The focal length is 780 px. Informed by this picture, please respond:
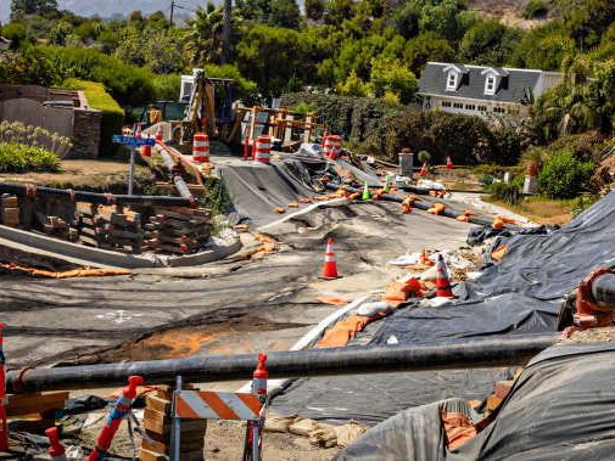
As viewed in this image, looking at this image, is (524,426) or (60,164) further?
(60,164)

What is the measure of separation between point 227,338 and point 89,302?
119 inches

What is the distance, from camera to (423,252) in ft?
56.6

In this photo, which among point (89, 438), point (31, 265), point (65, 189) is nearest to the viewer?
point (89, 438)

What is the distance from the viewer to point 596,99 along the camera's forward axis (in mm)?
37453

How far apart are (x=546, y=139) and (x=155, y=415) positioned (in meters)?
35.4

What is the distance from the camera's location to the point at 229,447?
7237 mm

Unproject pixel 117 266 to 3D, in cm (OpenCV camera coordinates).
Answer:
(-389, 75, 1610)

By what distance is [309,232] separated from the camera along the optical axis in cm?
2109

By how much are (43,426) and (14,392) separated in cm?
41

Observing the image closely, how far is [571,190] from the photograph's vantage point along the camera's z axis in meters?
27.3

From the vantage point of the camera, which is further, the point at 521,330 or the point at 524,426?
the point at 521,330

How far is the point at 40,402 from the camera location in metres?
7.05

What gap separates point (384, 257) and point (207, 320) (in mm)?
6731

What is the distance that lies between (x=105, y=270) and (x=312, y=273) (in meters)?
4.17

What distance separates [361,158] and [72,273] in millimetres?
24307

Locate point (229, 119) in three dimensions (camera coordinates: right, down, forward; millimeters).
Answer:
(-3295, -4699, 33049)

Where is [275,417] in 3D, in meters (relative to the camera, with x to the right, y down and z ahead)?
(-0.32, 1.90, 7.86)

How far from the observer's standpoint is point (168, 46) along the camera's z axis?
65439 millimetres

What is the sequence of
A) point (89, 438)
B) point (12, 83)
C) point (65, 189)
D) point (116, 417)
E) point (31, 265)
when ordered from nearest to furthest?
1. point (116, 417)
2. point (89, 438)
3. point (31, 265)
4. point (65, 189)
5. point (12, 83)

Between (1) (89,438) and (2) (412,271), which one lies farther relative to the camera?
(2) (412,271)

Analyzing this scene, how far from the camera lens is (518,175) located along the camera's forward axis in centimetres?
3252

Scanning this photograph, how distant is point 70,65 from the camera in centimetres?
3616
